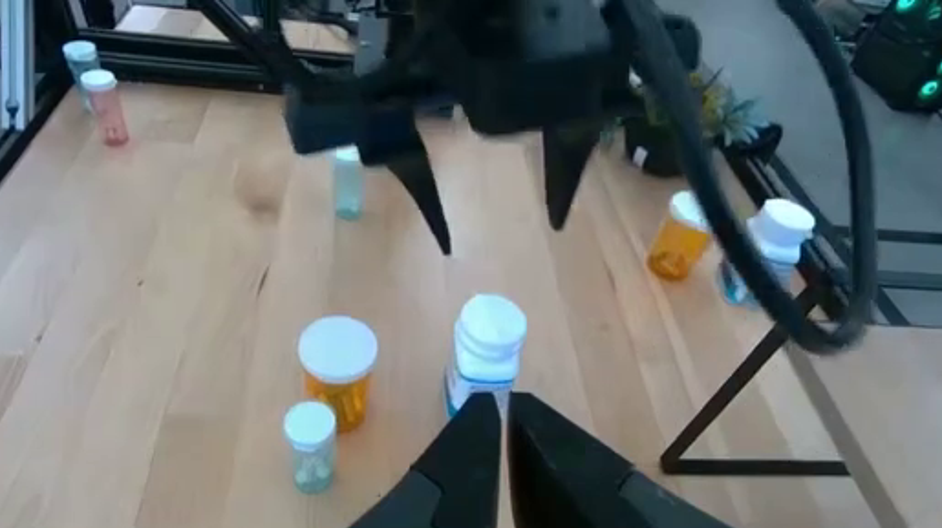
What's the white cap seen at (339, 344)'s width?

Approximately 4.5 cm.

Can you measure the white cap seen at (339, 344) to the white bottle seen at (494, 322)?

Close to 9.1 cm.

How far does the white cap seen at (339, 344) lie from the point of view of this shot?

34.4 cm, roughly.

